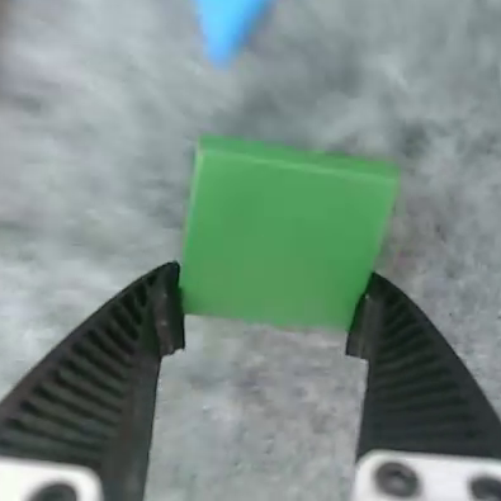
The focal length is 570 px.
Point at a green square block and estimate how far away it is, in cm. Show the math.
Pixel: (287, 225)
Endpoints: (186, 222), (378, 250)
Apparent span = √((378 - 186)² + (250 - 222)²) = 194 px
True span ≈ 3.8 cm
Distance = focal length · true span / apparent span = 570 · 3.8 / 194 = 11.2 cm
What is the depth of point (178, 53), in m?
0.121
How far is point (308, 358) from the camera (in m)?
0.148
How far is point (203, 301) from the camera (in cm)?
12.2
